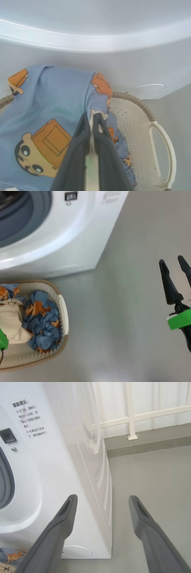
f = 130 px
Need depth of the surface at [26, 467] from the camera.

about 9.5 inches

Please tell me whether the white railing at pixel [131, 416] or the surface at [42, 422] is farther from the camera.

the white railing at pixel [131, 416]

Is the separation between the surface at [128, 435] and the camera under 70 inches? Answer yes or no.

yes

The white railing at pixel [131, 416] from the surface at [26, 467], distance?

about 33.0 inches

